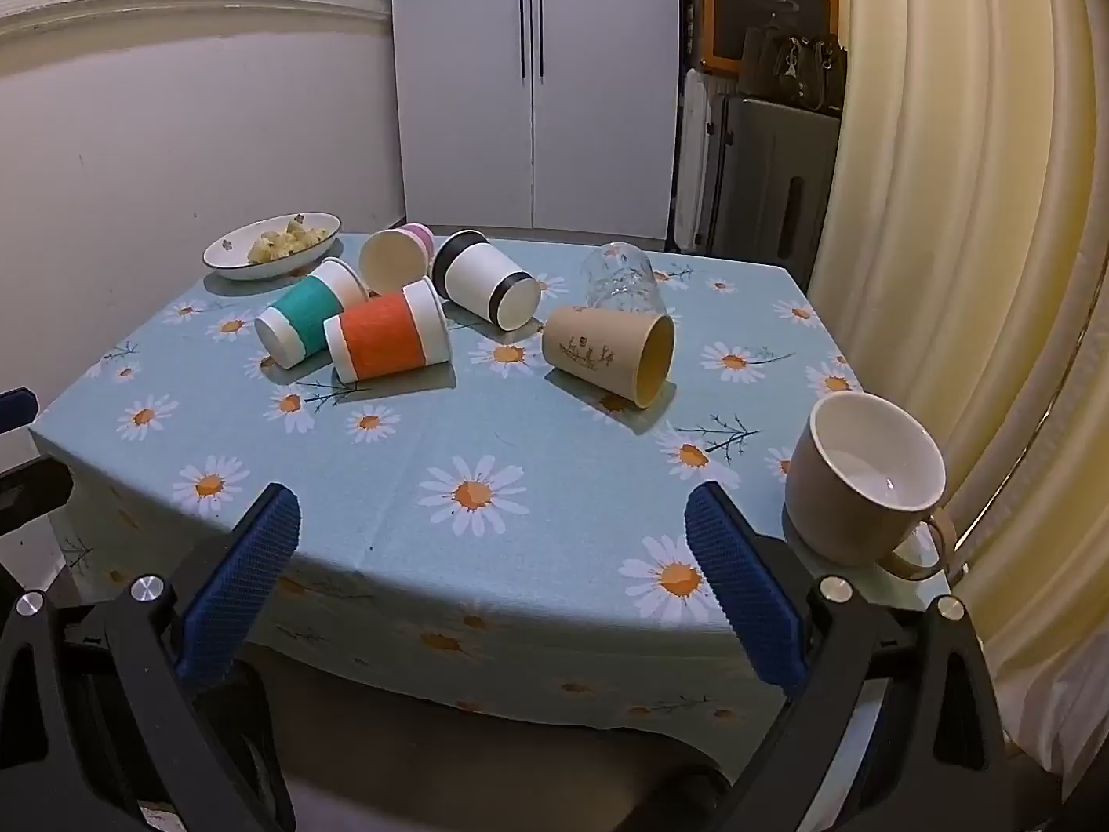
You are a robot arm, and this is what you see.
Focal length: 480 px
Question: Suppose someone stood far beyond both objects, looking straight back toward the camera. Which would be farther from them, the pink cup at (398, 256) or the beige paper cup at (609, 350)?
Answer: The beige paper cup.

Question: Pushing the orange-sleeved cup at (387, 339) from its left side in the image, would it travel toward the edge or the middle of the photo?
Answer: The middle.

Question: Swinging the camera to the right, is the teal-sleeved cup at (307, 315) lost from view later or earlier than the middle of the current shot?
Answer: Earlier.

Question: When the wrist drifts right in the image from above the teal-sleeved cup at (307, 315), is it going away from or toward the black-banded white cup at (488, 280)?
Answer: Toward.

Question: Setting something down next to the beige paper cup at (609, 350) but not between the orange-sleeved cup at (387, 339) and the beige paper cup at (609, 350), which side of the beige paper cup at (609, 350) should it go, left or right?
Answer: Right.

Question: To push the beige paper cup at (609, 350) away from the pink cup at (398, 256), which side of the beige paper cup at (609, 350) does my hand go on, right or left, from the camera's view?
Answer: Left.

